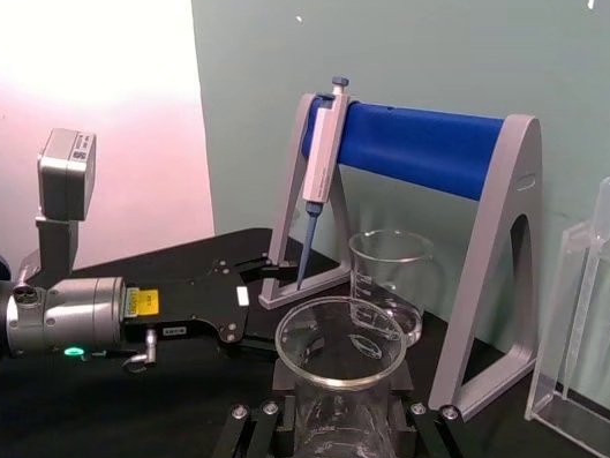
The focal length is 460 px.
<question>How far away does the point at (72, 195) sit from the point where this was shot?
A. 3.5 inches
B. 6.0 inches
C. 2.1 inches
D. 10.1 inches</question>
<answer>D. 10.1 inches</answer>
<question>How far away does the point at (265, 134) sit from the point where this was shot?
A. 47.7 inches
B. 32.5 inches
C. 70.1 inches
D. 22.1 inches</question>
<answer>B. 32.5 inches</answer>
<question>How far away does the point at (148, 224) sit from the point where this was shot?
A. 40.8 inches
B. 21.8 inches
C. 11.6 inches
D. 6.2 inches</question>
<answer>A. 40.8 inches</answer>
<question>How far away does the point at (205, 310) sit from the point where this was shot?
A. 7.7 inches
B. 4.2 inches
C. 14.1 inches
D. 2.3 inches</question>
<answer>C. 14.1 inches</answer>
<question>How far away does the point at (575, 352) sit from the point where this was shot?
A. 1.5 inches
B. 3.2 inches
C. 15.0 inches
D. 6.9 inches</question>
<answer>C. 15.0 inches</answer>
<question>How far away does the point at (118, 449) sit from the point where this was shot?
A. 23.5 inches
B. 9.9 inches
C. 6.4 inches
D. 15.3 inches</question>
<answer>D. 15.3 inches</answer>
